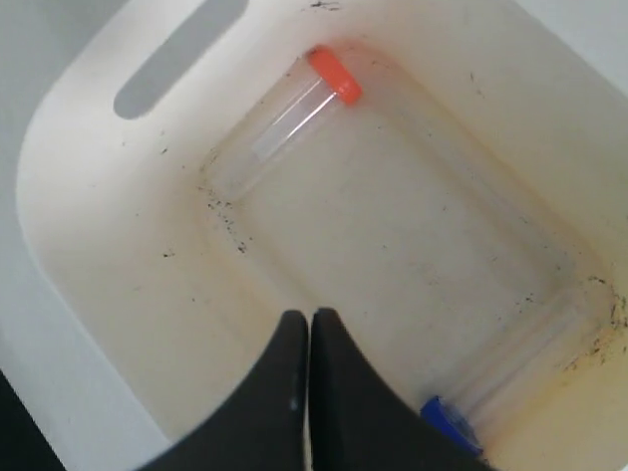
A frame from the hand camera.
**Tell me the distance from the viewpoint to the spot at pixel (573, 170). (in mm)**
Approx. 207 mm

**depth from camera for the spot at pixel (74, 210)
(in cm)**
Approx. 20.9 cm

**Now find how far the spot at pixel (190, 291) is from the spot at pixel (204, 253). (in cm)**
Approx. 4.1 cm

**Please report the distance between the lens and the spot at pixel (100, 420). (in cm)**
Approx. 32.0 cm

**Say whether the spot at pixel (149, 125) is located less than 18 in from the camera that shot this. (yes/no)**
Yes

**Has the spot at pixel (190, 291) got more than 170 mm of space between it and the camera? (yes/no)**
Yes

